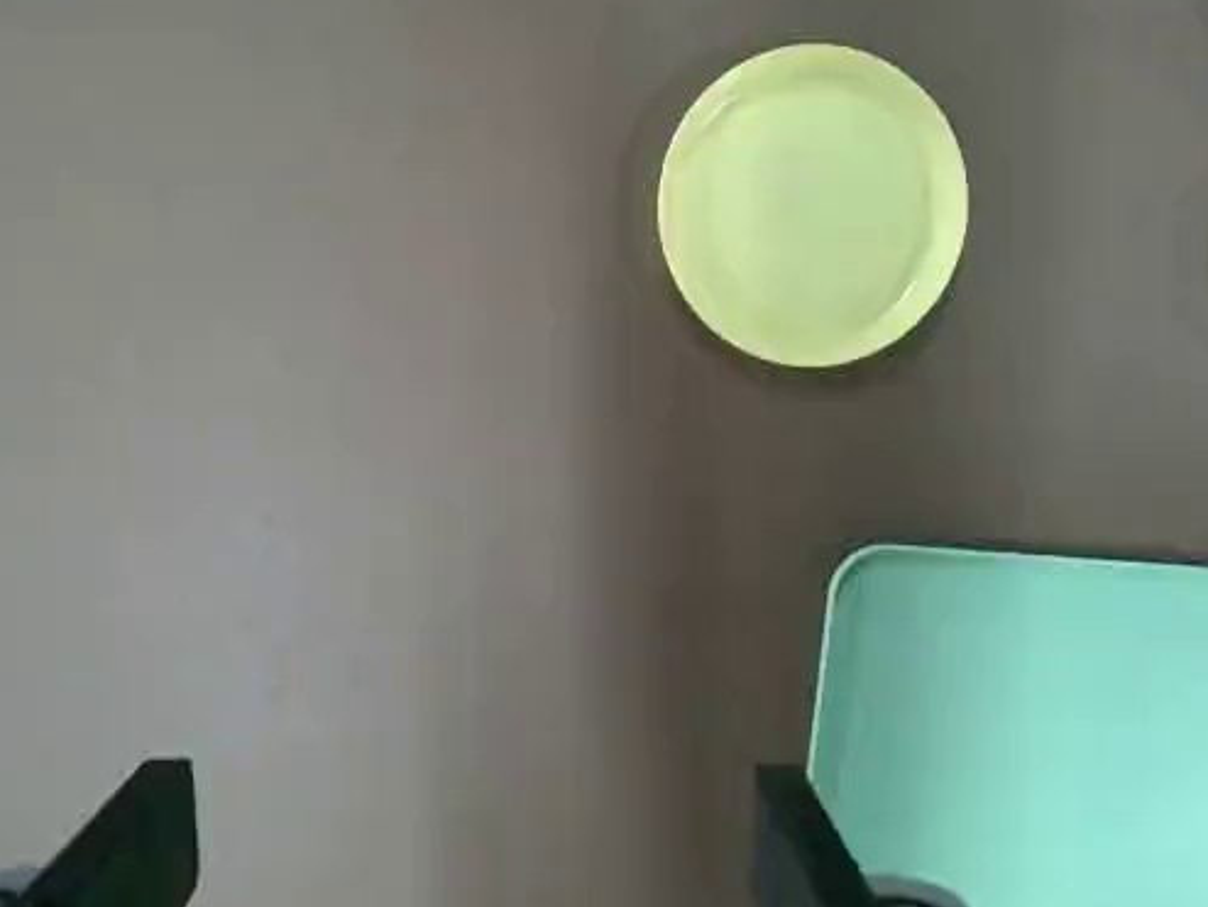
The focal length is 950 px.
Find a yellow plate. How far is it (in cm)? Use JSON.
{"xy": [810, 199], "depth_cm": 56.8}
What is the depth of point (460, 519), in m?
0.580
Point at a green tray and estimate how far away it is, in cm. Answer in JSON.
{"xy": [1060, 739], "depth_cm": 61.3}
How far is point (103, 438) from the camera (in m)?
0.564
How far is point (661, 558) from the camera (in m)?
0.589
